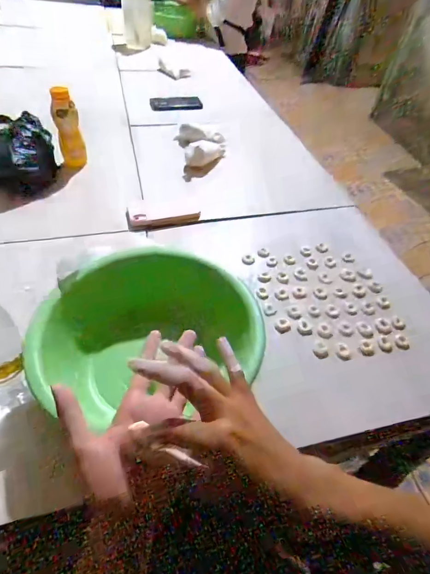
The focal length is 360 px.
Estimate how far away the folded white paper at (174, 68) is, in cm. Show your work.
Edges: (157, 61), (191, 75)
True span ≈ 14.0 cm
Apparent span = sqrt((191 - 157)^2 + (75 - 61)^2) = 37 px
Distance = focal length * true span / apparent span = 360 * 14.0 / 37 = 136.2 cm
